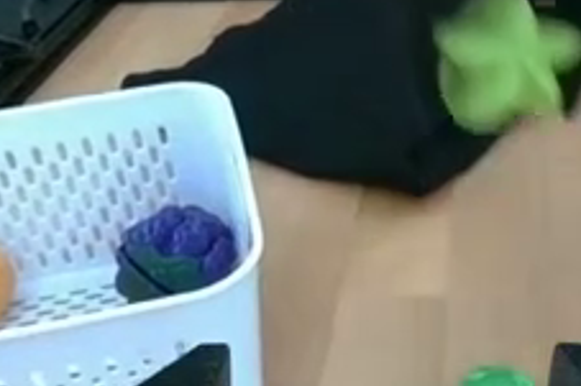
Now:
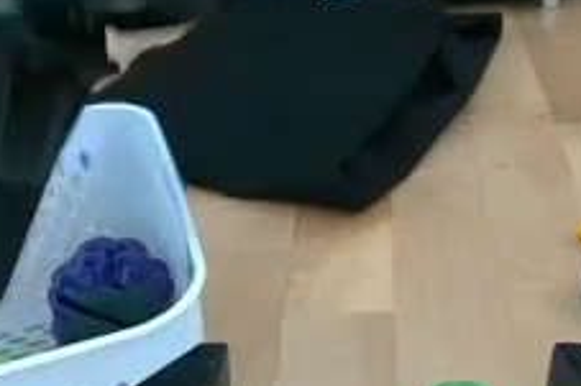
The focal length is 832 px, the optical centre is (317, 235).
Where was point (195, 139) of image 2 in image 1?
[271, 118]
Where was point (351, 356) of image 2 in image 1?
[400, 335]
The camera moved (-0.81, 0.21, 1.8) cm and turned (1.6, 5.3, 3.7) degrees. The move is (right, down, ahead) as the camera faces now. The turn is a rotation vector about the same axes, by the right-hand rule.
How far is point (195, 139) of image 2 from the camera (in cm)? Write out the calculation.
Match in image 1: (271, 118)
Lens distortion: small
Corrected for the turn = (271, 118) rotated by (-1.6, -5.3, -3.7) degrees = (187, 146)
Parallax in x = 187 - 195 = -8 px, too small to triangulate
Depth ≈ 45.8 cm
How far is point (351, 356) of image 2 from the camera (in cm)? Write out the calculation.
Match in image 1: (400, 335)
Lens distortion: small
Corrected for the turn = (400, 335) rotated by (-1.6, -5.3, -3.7) degrees = (330, 355)
Parallax in x = 330 - 351 = -21 px
Pixels from centre = 330 - 317 = 13 px
Depth = (focal length * move right - pixels from centre * move ahead) / parallax = (832 * (-0.81) - 13 * 1.8) / (-21) = (-673.92 - 23.4) / (-21) = -697.32 / (-21) = 33.2 cm
